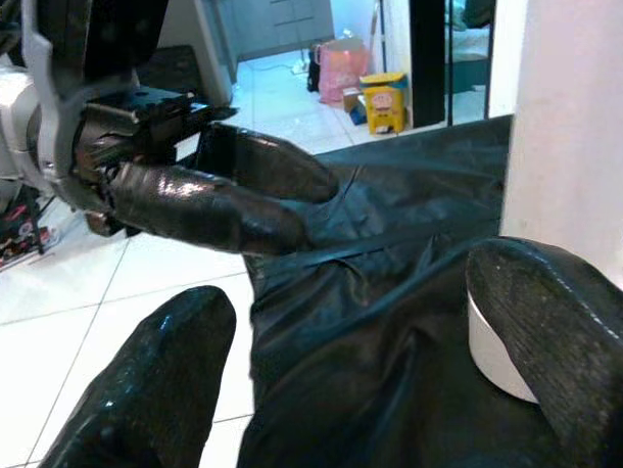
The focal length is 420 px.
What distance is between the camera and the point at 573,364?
6.6 centimetres

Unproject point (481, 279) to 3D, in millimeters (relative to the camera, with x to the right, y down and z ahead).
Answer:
(39, 10, 95)

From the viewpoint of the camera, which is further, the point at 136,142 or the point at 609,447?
the point at 136,142

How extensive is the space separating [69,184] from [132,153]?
3.3cm

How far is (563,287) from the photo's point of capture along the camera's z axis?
70 mm

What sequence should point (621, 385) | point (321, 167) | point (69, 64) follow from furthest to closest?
1. point (321, 167)
2. point (69, 64)
3. point (621, 385)

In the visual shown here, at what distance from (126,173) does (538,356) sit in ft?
0.45

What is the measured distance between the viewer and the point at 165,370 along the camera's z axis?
0.07m

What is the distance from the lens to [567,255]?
0.08 meters

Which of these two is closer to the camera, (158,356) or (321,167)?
(158,356)

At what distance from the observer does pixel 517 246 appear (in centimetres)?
8.5

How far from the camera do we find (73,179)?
0.16 metres

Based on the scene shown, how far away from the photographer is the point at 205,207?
133mm

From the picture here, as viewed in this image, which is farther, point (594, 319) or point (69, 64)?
point (69, 64)

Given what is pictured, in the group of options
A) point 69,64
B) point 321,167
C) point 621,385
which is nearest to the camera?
point 621,385

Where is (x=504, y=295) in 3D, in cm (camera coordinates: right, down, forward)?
(4.0, 1.3, 8.5)

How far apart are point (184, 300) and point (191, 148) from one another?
0.405 ft

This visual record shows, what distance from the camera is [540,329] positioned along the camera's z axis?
74 millimetres

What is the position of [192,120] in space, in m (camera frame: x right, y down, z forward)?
(-0.053, -0.051, 0.185)

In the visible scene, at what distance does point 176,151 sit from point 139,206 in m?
0.05

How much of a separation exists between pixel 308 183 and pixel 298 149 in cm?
2.5

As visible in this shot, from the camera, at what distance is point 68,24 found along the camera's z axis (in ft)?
0.43
